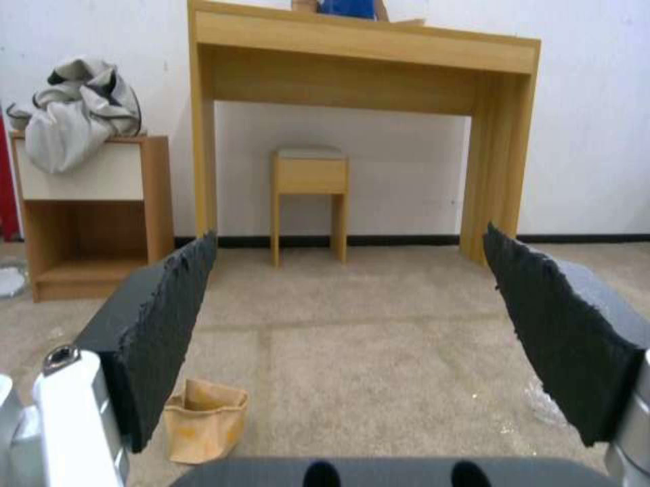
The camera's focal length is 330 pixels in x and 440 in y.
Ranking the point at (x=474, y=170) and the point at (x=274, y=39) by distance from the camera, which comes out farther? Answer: Probably the point at (x=474, y=170).
